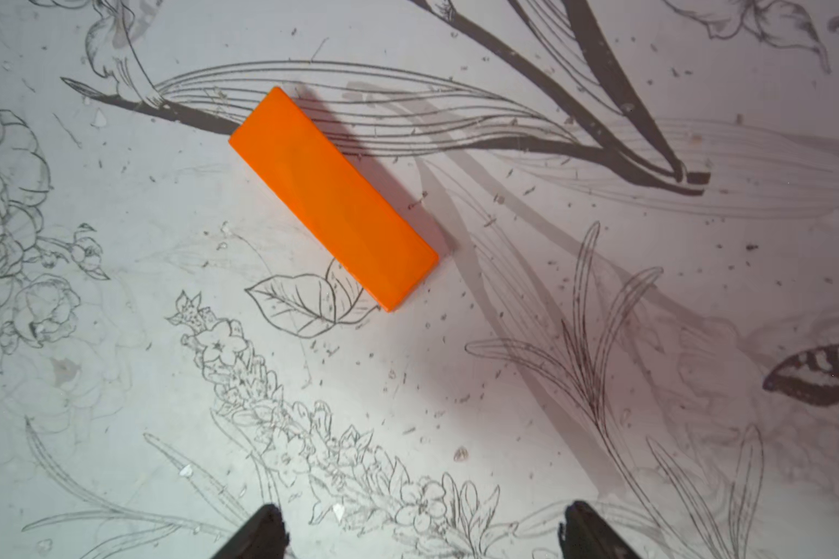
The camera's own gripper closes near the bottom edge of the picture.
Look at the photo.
### hmm, the orange bar... left of my hand or right?
left

### I'd like to know the vertical offset, gripper frame, from my fingers' line to the orange bar. Answer in centimetres.
6.0 up

